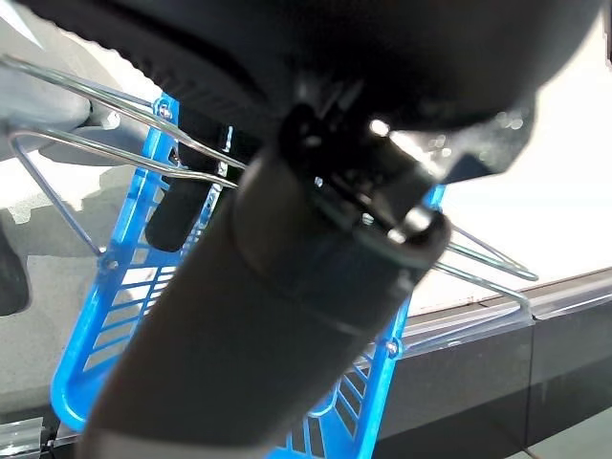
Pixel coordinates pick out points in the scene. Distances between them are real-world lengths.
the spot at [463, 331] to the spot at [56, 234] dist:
71.6 cm
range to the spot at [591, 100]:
74.9 cm
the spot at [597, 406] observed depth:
67.6 cm
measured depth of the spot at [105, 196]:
47.5 cm
